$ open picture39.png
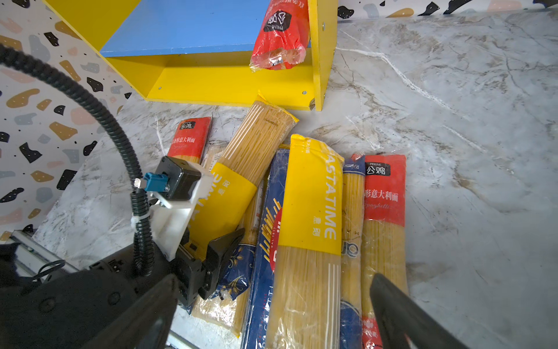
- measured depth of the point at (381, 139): 35 cm
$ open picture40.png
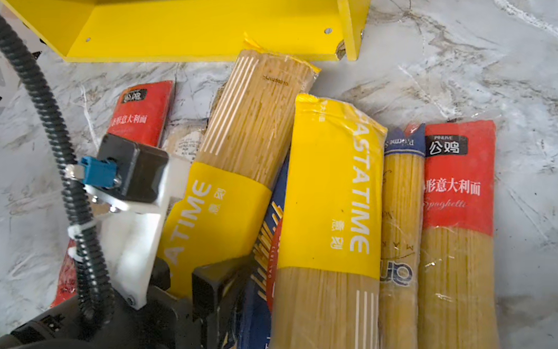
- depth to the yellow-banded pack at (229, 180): 31 cm
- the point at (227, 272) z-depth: 25 cm
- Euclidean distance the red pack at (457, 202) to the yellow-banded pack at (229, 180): 20 cm
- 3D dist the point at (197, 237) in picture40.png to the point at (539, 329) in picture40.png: 28 cm
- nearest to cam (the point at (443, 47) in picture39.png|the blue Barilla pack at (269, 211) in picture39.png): the blue Barilla pack at (269, 211) in picture39.png
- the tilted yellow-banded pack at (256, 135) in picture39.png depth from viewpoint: 32 cm
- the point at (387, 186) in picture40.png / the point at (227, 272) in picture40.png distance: 15 cm
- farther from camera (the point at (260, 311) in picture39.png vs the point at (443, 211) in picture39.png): the point at (443, 211) in picture39.png
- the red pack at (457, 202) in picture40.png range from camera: 29 cm
